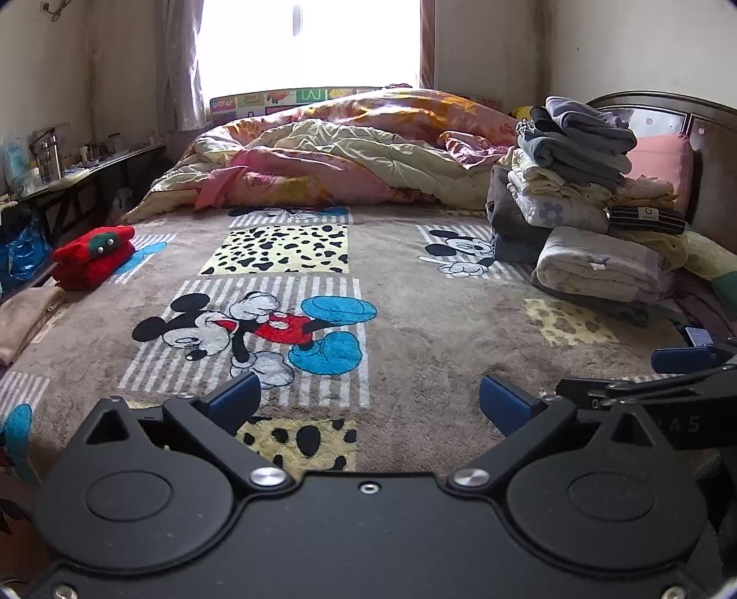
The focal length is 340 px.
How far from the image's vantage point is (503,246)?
0.675 m

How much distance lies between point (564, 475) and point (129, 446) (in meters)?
0.092

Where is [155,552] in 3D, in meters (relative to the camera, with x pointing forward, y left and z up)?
(0.033, 0.033, -0.039)

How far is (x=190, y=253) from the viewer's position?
0.713 m

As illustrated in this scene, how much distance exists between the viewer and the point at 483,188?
3.029ft

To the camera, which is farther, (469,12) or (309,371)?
(469,12)

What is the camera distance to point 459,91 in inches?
67.07

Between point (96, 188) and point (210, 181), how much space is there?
62.71 inches

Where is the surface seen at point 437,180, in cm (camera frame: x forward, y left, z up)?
(93.6, -19.3, 33.3)

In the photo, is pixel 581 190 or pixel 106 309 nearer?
pixel 106 309

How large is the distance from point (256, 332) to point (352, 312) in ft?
0.480

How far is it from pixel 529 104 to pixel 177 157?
2.156 metres

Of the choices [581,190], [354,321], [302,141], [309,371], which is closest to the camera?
[309,371]

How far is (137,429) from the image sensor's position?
0.212ft

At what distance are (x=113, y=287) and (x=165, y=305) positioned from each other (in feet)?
0.646

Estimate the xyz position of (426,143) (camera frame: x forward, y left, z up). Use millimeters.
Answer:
(1037, -184, 503)

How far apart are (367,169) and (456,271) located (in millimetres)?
470

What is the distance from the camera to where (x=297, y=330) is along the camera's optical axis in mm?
476

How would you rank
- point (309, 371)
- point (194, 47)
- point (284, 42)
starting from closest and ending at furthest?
point (309, 371) → point (194, 47) → point (284, 42)

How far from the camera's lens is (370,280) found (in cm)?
60.8

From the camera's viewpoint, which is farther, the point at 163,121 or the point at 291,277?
the point at 163,121

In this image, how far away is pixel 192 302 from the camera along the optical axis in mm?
533

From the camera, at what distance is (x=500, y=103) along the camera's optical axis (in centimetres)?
173.6
